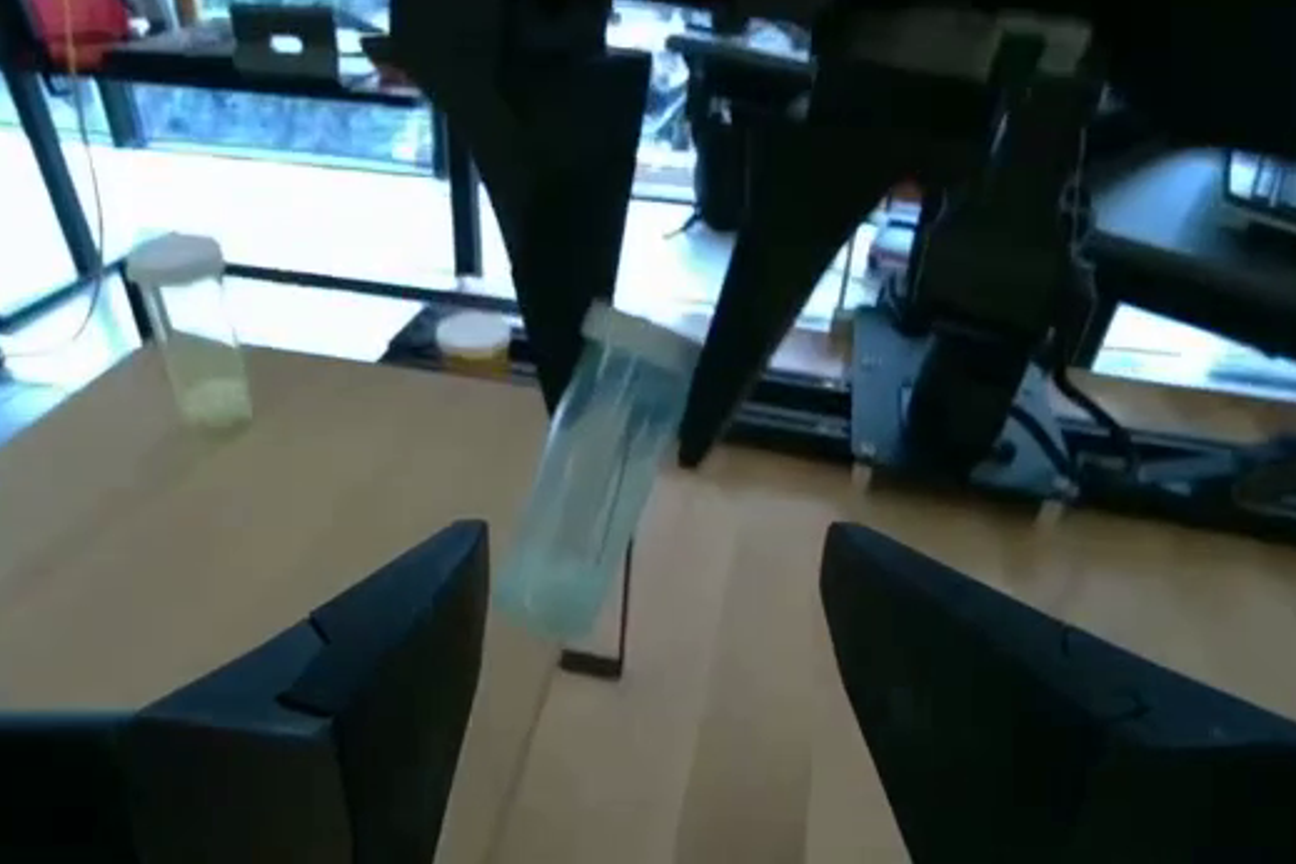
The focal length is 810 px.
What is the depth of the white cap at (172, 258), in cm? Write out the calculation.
Actual size ≈ 2.9 cm
Opposite edges: (128, 258), (223, 258)
Apparent size = 223 - 128 = 95 px
Depth = focal length · actual size / apparent size = 810 · 2.9 / 95 = 24.7 cm
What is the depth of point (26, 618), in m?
0.200
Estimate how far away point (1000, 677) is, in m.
0.067
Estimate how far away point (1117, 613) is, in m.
0.420
